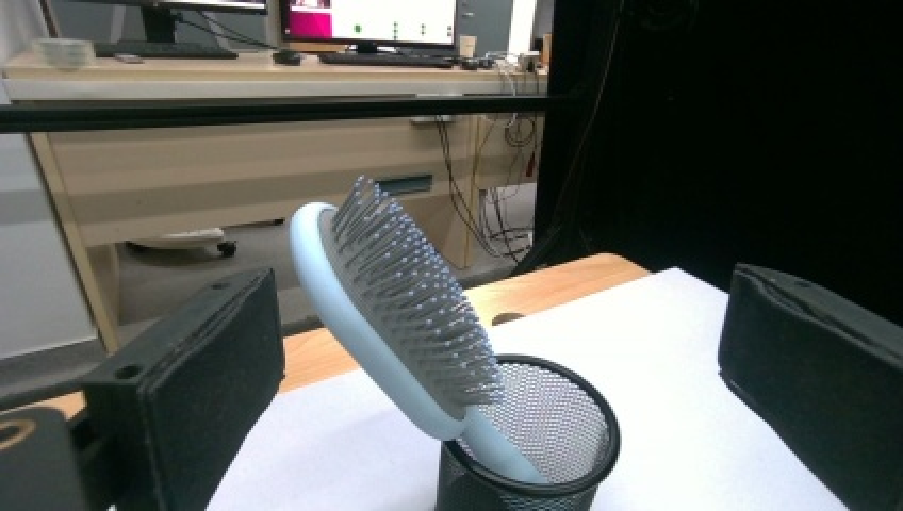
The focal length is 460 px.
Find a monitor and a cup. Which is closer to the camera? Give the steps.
Monitor: at (367, 24), depth ~ 158.1 cm
Cup: at (552, 416), depth ~ 26.3 cm
Depths: 26.3 < 158.1
Answer: cup
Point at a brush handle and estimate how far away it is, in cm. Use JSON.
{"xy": [497, 454], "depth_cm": 21.4}
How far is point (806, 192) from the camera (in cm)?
111.7
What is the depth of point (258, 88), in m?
1.158
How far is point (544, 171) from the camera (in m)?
1.491
